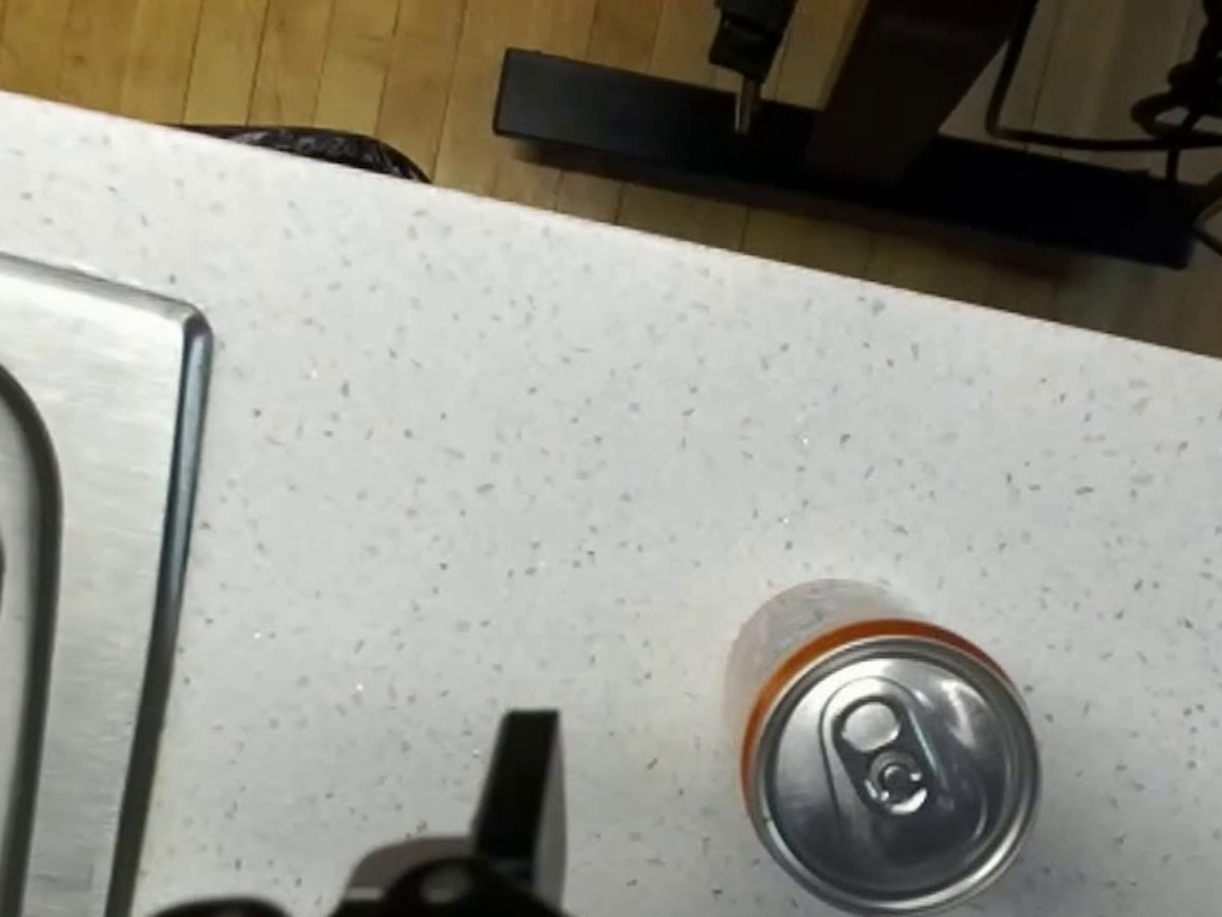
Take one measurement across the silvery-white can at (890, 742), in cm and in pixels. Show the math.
True span ≈ 5.4 cm
Edge pixels: (741, 776), (1024, 712)
Span in pixels = √((1024 - 741)² + (776 - 712)²) = 290 px
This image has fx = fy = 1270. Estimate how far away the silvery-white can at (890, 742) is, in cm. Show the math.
Distance from the camera = focal length · true span / span in pixels = 1270 · 5.4 / 290 = 23.6 cm
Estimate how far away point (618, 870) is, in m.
0.34
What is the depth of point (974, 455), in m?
0.33
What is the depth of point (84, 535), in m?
0.33
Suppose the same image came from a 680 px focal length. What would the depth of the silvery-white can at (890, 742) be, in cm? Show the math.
Distance from the camera = focal length · true span / span in pixels = 680 · 5.4 / 290 = 12.7 cm
